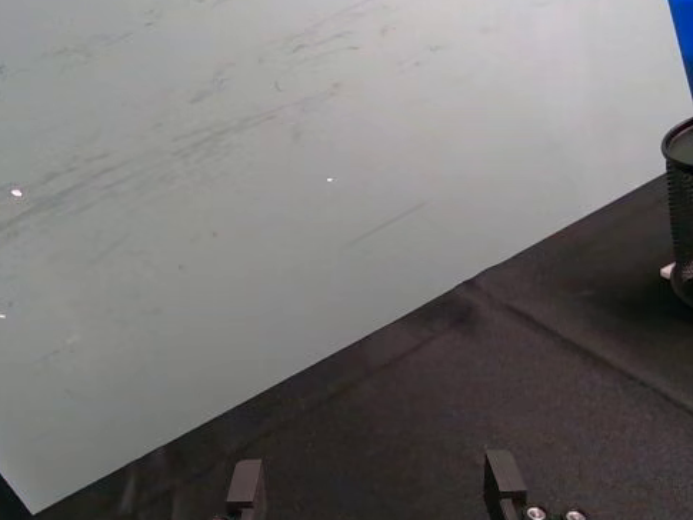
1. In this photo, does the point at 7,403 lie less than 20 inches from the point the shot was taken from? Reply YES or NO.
NO.
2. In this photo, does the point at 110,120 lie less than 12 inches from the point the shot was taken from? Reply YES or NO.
NO.
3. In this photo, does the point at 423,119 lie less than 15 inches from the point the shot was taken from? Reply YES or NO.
NO.
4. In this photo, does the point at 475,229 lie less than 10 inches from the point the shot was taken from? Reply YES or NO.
NO.
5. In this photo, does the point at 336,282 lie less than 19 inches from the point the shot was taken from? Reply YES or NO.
NO.
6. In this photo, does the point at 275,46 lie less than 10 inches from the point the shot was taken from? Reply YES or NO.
NO.
